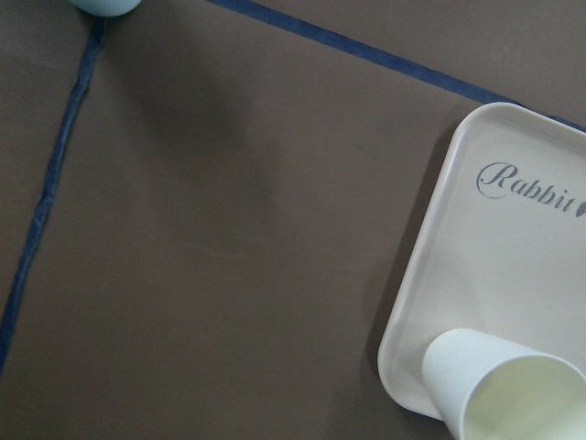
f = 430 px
Relative to the camera, the surface at (490, 144) sits at a depth of 29.8 cm.
Relative to the camera, the surface at (271, 15) sits at a depth of 28.6 cm.
Relative to the camera, the surface at (144, 327) sits at a depth of 28.7 cm.
Relative to the camera, the surface at (54, 82) sits at a depth of 27.8 cm.
Relative to the camera, the surface at (200, 28) sits at a depth of 28.3 cm.
